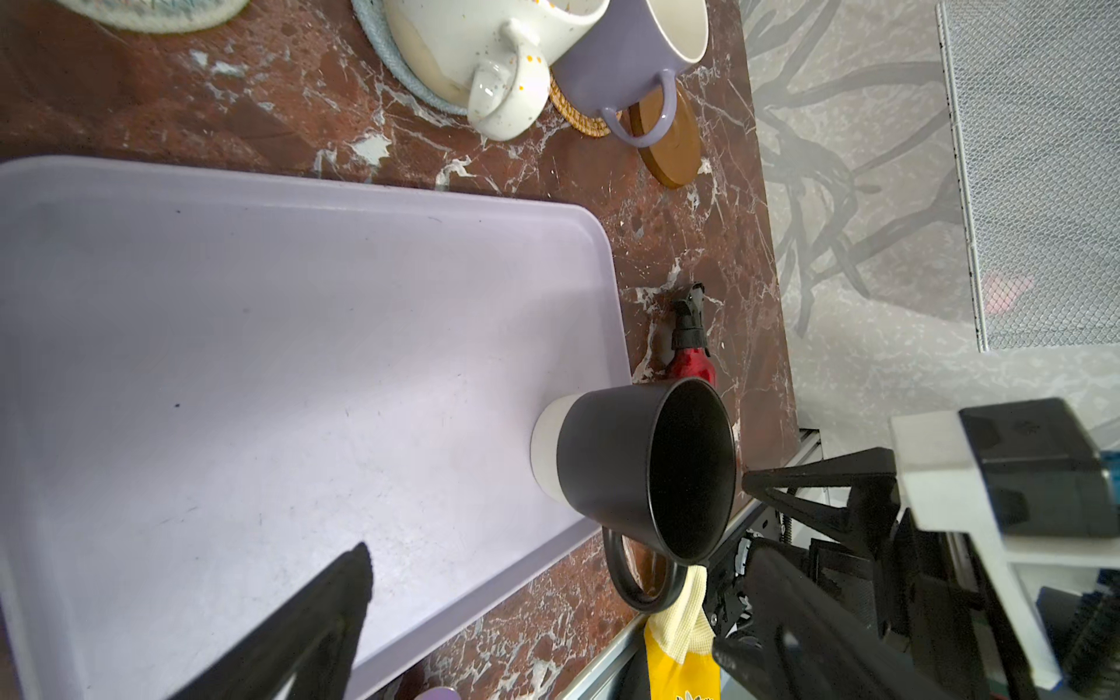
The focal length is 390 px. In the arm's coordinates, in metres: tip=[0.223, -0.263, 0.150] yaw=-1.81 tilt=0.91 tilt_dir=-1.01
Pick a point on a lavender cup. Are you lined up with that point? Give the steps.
Lavender cup: pixel (647, 39)
Spot straight below the gripper: (368, 488)
Offset right in the image ≈ 0.125 m
Offset up in the image ≈ 0.252 m
Image right, in the arm's axes = (cos(yaw), sin(yaw)) = (cos(-1.81), sin(-1.81)) = (-0.237, -0.972)
Image up, in the arm's axes = (-sin(yaw), cos(yaw)) = (0.972, -0.237)
Move = offset right · image right + offset up · image up = 0.125 · (-0.237, -0.972) + 0.252 · (0.972, -0.237) = (0.215, -0.181) m
Goal = tip + move = (0.223, -0.263) + (0.215, -0.181) = (0.438, -0.444) m
Length of the move = √(0.215² + (-0.181)²) = 0.281 m
Lined up (within 0.02 m)? 0.281 ≥ 0.02, so no
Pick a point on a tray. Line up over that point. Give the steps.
Tray: pixel (289, 356)
Spot straight below the gripper: (368, 488)
Offset right in the image ≈ -0.038 m
Offset up in the image ≈ 0.059 m
Image right, in the arm's axes = (cos(yaw), sin(yaw)) = (cos(-1.81), sin(-1.81)) = (-0.237, -0.972)
Image up, in the arm's axes = (-sin(yaw), cos(yaw)) = (0.972, -0.237)
Move = offset right · image right + offset up · image up = -0.038 · (-0.237, -0.972) + 0.059 · (0.972, -0.237) = (0.066, 0.023) m
Goal = tip + move = (0.223, -0.263) + (0.066, 0.023) = (0.289, -0.240) m
Length of the move = √(0.066² + 0.023²) = 0.070 m
Lined up already (within 0.02 m)? 0.070 ≥ 0.02, so no
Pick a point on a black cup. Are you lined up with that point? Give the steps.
Black cup: pixel (632, 448)
Spot straight below the gripper: (368, 488)
Offset right in the image ≈ 0.089 m
Offset up in the image ≈ 0.019 m
Image right, in the arm's axes = (cos(yaw), sin(yaw)) = (cos(-1.81), sin(-1.81)) = (-0.237, -0.972)
Image up, in the arm's axes = (-sin(yaw), cos(yaw)) = (0.972, -0.237)
Move = offset right · image right + offset up · image up = 0.089 · (-0.237, -0.972) + 0.019 · (0.972, -0.237) = (-0.003, -0.091) m
Goal = tip + move = (0.223, -0.263) + (-0.003, -0.091) = (0.220, -0.354) m
Length of the move = √((-0.003)² + (-0.091)²) = 0.091 m
Lined up (within 0.02 m)? 0.091 ≥ 0.02, so no
